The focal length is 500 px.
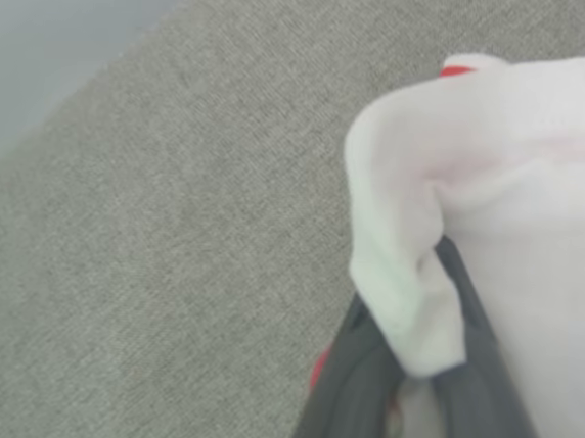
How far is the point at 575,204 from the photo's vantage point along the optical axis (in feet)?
0.401

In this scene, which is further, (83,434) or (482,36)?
(83,434)

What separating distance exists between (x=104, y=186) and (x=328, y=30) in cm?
9.7

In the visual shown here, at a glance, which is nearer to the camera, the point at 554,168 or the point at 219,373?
the point at 554,168

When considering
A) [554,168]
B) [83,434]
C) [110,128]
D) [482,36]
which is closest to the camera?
[554,168]

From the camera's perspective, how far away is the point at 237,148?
0.183m

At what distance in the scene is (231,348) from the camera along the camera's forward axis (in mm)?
166

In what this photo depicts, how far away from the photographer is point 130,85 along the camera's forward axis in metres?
0.210

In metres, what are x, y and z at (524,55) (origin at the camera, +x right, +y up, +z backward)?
(0.074, 0.054, -0.151)

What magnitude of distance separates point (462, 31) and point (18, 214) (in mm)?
173

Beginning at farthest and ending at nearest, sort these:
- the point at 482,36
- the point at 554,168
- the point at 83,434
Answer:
the point at 83,434 → the point at 482,36 → the point at 554,168

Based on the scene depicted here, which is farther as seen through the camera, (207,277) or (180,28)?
(180,28)

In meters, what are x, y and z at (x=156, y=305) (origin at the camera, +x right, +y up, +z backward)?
(-0.042, -0.028, -0.180)

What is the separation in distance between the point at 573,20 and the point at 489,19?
0.028 meters

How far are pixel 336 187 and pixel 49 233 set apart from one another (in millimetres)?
106

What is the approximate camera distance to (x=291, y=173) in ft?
0.566

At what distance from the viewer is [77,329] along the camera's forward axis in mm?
189

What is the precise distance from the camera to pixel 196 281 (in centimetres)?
17.6

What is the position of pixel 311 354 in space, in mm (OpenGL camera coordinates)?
(6, -41, -156)

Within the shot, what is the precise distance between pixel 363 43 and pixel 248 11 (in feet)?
0.162

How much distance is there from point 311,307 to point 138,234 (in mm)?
67

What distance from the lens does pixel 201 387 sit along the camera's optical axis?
0.167m

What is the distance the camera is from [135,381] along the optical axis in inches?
6.94
